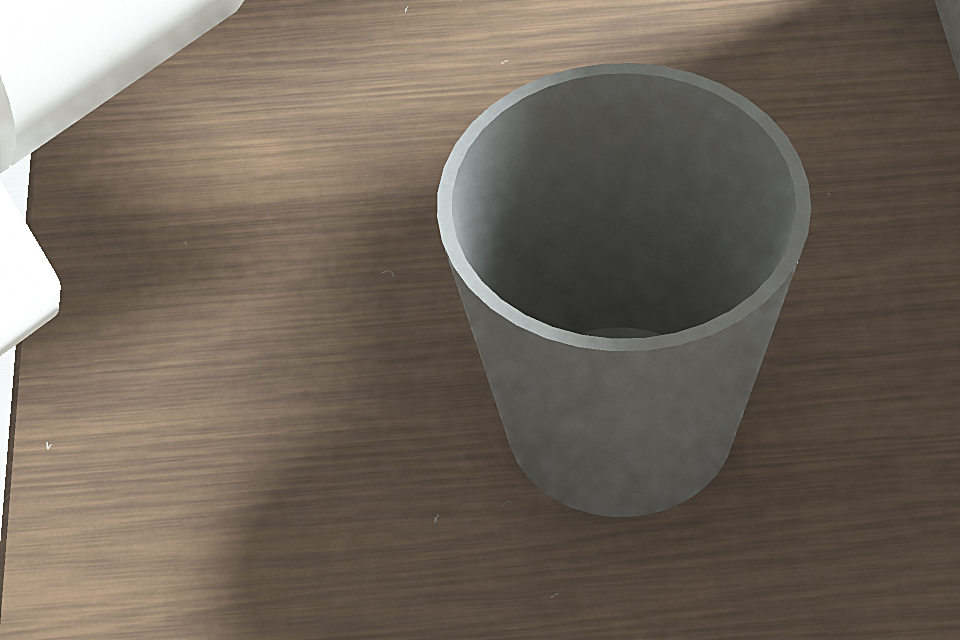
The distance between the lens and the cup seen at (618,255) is 506 mm.
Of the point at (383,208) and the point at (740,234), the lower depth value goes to the point at (740,234).
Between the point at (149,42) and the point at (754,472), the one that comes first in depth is the point at (149,42).
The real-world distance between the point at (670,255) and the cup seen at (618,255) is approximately 12 mm.
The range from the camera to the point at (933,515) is 493 mm.
